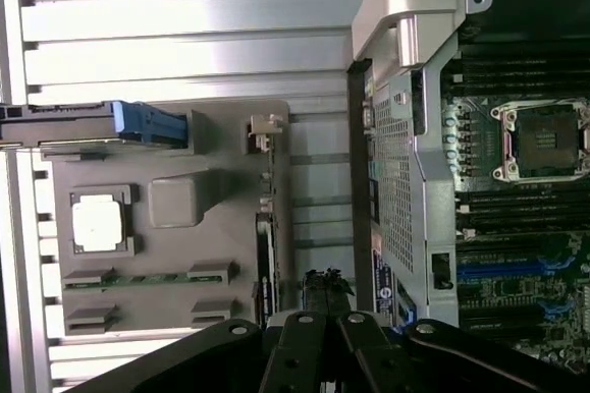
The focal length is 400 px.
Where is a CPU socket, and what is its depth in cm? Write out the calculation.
Position in the image: (546, 133)
Opposite edges: (542, 101), (543, 181)
Size in the image = √((543 - 542)² + (181 - 101)²) = 80 px
True size ≈ 7.3 cm
Depth = focal length · true size / size in the image = 400 · 7.3 / 80 = 36.5 cm
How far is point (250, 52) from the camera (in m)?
0.374
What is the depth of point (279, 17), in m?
0.373
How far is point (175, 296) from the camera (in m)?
0.372
